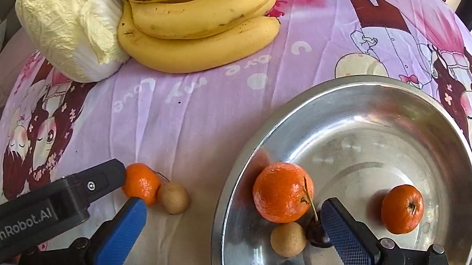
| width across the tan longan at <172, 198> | 3 cm |
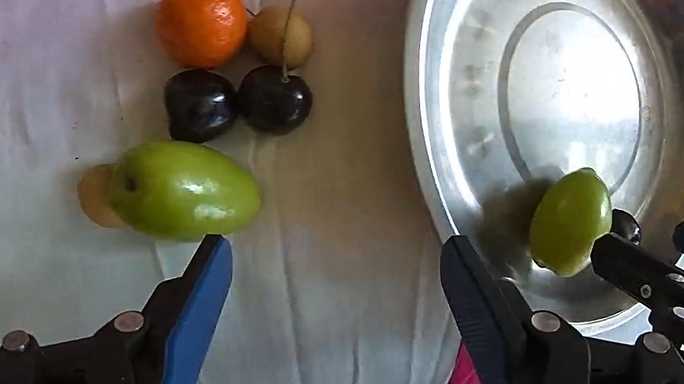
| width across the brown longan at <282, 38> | 2 cm |
